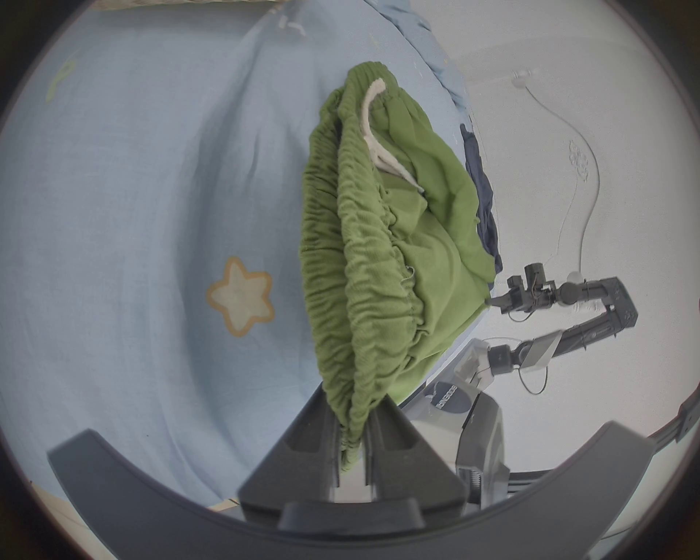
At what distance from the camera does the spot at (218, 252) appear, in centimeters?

Estimated at 8.2 cm.

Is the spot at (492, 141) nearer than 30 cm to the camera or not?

no

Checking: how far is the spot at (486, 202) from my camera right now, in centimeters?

Estimated at 69.2 cm.

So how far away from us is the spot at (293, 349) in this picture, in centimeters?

Around 10.9 cm.

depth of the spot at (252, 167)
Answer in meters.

Roughly 0.092 m.

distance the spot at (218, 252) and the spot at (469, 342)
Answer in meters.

Estimated: 0.610 m.

